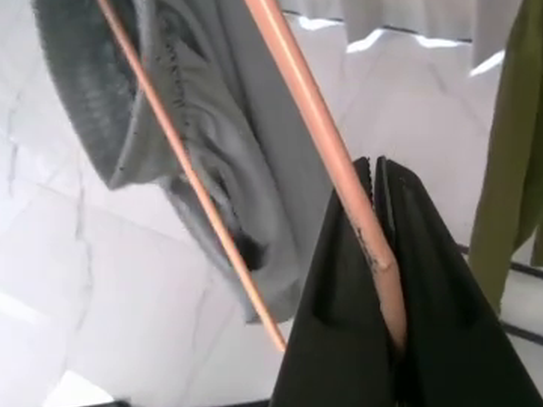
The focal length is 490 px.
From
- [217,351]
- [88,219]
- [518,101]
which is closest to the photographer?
[518,101]

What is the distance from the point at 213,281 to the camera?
4.275 feet

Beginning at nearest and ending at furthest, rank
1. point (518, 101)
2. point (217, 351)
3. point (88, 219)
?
point (518, 101) → point (217, 351) → point (88, 219)

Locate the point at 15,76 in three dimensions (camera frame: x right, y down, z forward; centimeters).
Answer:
(-101.5, -51.3, 206.7)

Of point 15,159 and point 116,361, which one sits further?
point 15,159

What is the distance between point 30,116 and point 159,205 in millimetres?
758

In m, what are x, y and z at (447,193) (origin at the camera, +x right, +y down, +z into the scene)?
(0.456, -0.025, 1.227)

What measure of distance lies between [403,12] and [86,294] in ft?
4.106

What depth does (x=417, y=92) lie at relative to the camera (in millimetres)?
1428

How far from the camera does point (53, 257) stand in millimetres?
1505

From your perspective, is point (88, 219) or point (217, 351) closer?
point (217, 351)

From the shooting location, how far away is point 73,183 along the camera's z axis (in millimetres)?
1647

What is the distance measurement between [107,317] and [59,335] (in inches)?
5.30

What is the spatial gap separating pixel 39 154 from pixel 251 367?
110.3 centimetres

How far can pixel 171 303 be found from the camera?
130.7cm

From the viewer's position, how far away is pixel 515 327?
1.003 metres

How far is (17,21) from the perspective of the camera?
90.85 inches

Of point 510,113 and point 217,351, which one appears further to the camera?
point 217,351

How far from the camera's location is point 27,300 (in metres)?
1.446

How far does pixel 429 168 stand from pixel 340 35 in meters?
0.645

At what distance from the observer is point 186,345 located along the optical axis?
1.232 m

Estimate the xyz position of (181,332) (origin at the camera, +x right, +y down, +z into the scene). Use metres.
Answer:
(-0.218, 0.319, 1.255)

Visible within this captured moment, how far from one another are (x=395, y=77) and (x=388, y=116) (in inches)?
6.33
